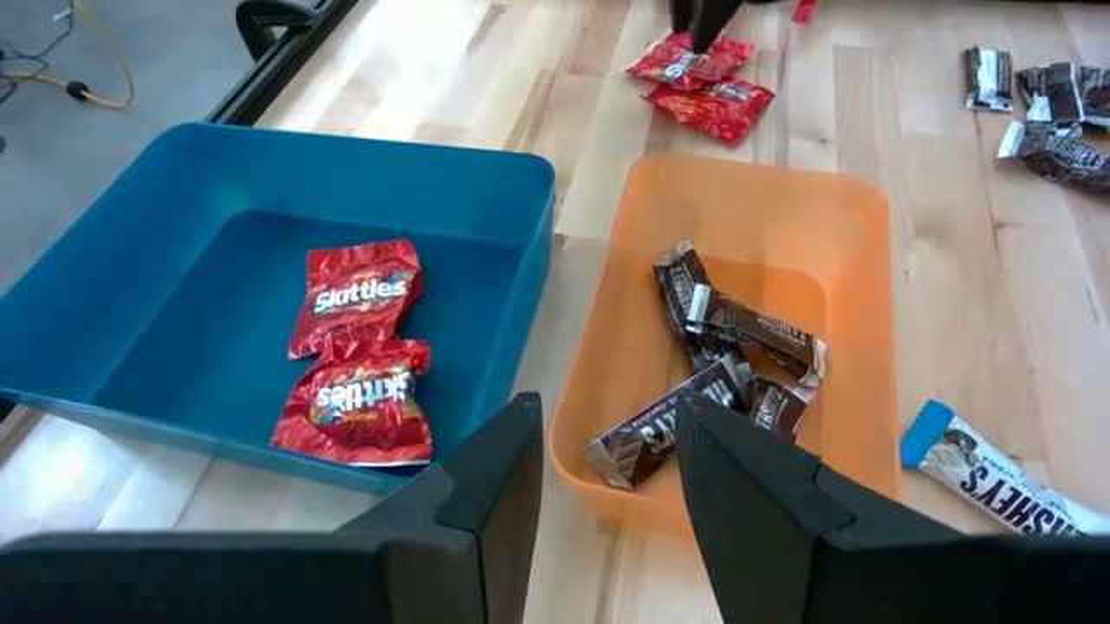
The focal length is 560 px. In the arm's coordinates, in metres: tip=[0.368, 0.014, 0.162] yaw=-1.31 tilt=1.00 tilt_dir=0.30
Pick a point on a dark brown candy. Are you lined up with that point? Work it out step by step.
Dark brown candy: pixel (718, 318)
Going straight down, the gripper lands at: (607, 594)
Error right in the picture: about 0.063 m
Error up in the picture: about 0.123 m
Picture right, in the arm's axes = (cos(yaw), sin(yaw)) = (cos(-1.31), sin(-1.31)) = (0.258, -0.966)
Picture up, in the arm's axes = (-sin(yaw), cos(yaw)) = (0.966, 0.258)
Move = error right * picture right + error up * picture up = 0.063 * (0.258, -0.966) + 0.123 * (0.966, 0.258) = (0.135, -0.029) m
Goal = tip + move = (0.368, 0.014) + (0.135, -0.029) = (0.503, -0.015) m
Length of the move = sqrt(0.135^2 + (-0.029)^2) = 0.138 m
Lined up (within 0.02 m)? 0.138 >= 0.02, so no
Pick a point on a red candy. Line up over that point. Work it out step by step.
Red candy: pixel (352, 422)
Going straight down, the gripper lands at: (607, 594)
Error right in the picture: about -0.123 m
Error up in the picture: about 0.076 m
Picture right, in the arm's axes = (cos(yaw), sin(yaw)) = (cos(-1.31), sin(-1.31)) = (0.258, -0.966)
Picture up, in the arm's axes = (-sin(yaw), cos(yaw)) = (0.966, 0.258)
Move = error right * picture right + error up * picture up = -0.123 * (0.258, -0.966) + 0.076 * (0.966, 0.258) = (0.042, 0.138) m
Goal = tip + move = (0.368, 0.014) + (0.042, 0.138) = (0.410, 0.152) m
Length of the move = sqrt(0.042^2 + 0.138^2) = 0.144 m
Lined up to begin with (within 0.02 m)? 0.144 >= 0.02, so no
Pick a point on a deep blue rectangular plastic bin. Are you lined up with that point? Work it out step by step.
Deep blue rectangular plastic bin: pixel (148, 314)
Going straight down, the gripper lands at: (607, 594)
Error right in the picture: about -0.274 m
Error up in the picture: about 0.157 m
Picture right, in the arm's axes = (cos(yaw), sin(yaw)) = (cos(-1.31), sin(-1.31)) = (0.258, -0.966)
Picture up, in the arm's axes = (-sin(yaw), cos(yaw)) = (0.966, 0.258)
Move = error right * picture right + error up * picture up = -0.274 * (0.258, -0.966) + 0.157 * (0.966, 0.258) = (0.081, 0.305) m
Goal = tip + move = (0.368, 0.014) + (0.081, 0.305) = (0.449, 0.319) m
Length of the move = sqrt(0.081^2 + 0.305^2) = 0.316 m
Lined up (within 0.02 m)? 0.316 >= 0.02, so no
